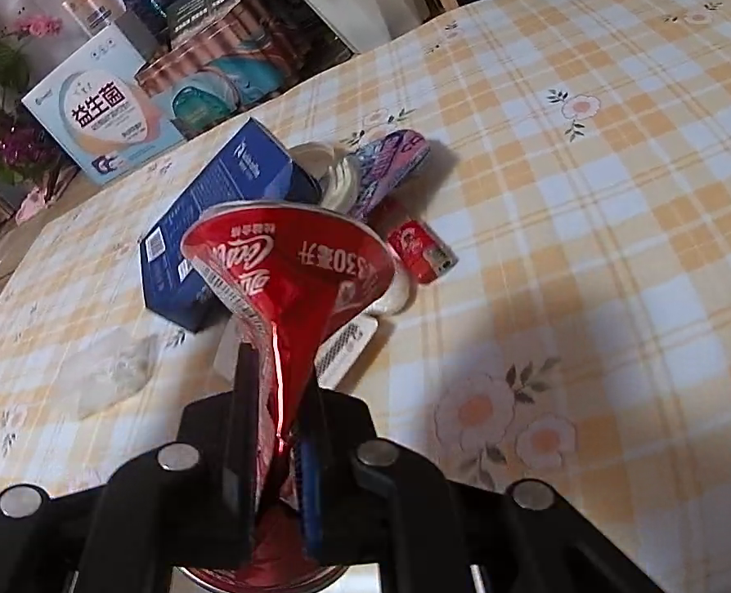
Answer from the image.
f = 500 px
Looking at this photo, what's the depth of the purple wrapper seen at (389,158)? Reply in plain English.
Approximately 0.340 metres.

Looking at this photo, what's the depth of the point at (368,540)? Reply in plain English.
Approximately 0.068 metres.

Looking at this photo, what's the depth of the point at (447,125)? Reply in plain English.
Approximately 0.382 metres.

